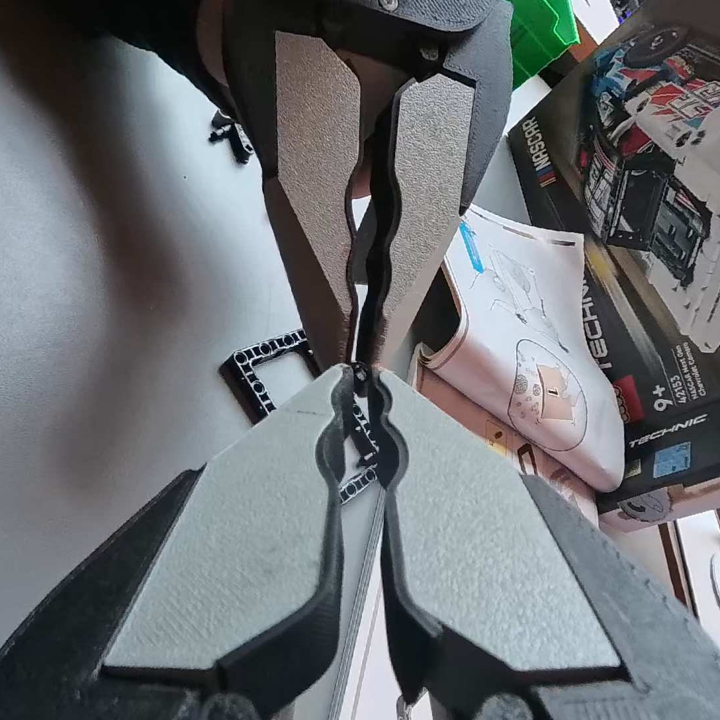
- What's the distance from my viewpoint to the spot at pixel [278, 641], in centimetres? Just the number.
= 6.3
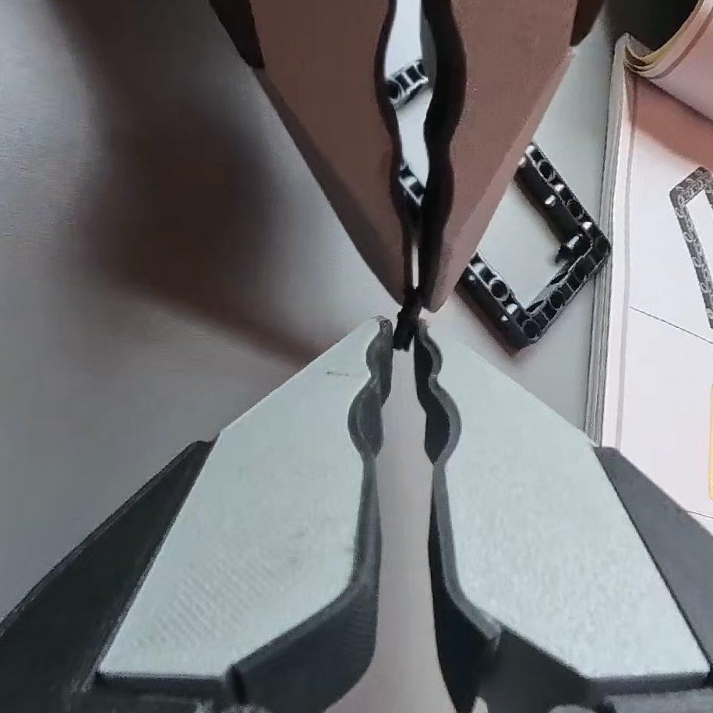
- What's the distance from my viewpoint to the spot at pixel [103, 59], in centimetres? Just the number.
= 16.3
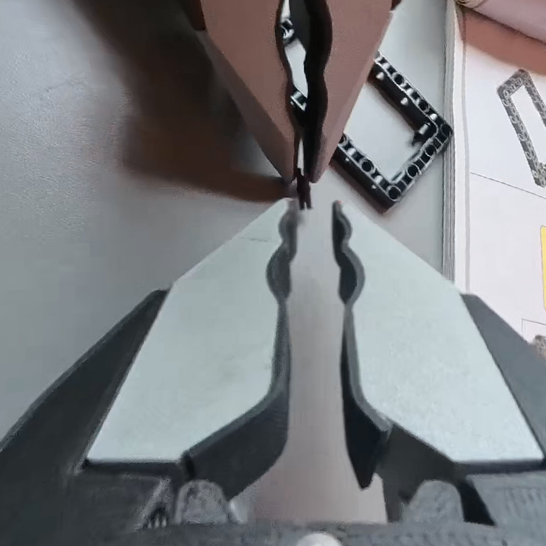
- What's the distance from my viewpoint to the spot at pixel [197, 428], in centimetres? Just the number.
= 7.1
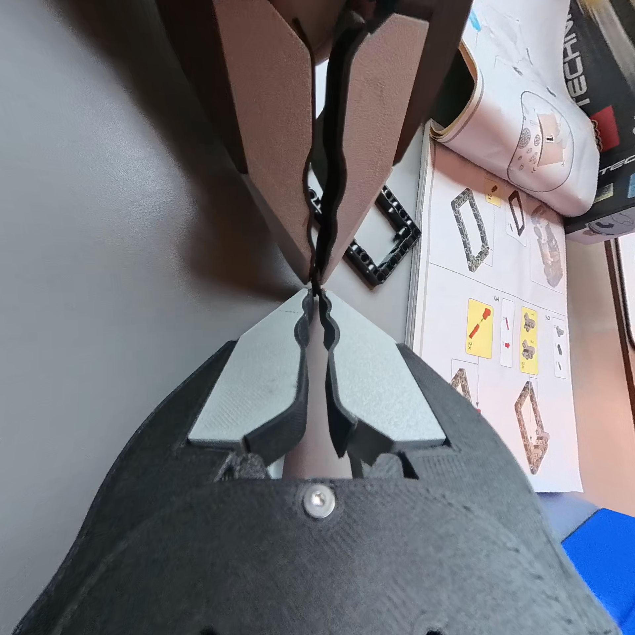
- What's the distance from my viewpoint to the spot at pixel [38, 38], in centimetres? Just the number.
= 11.3
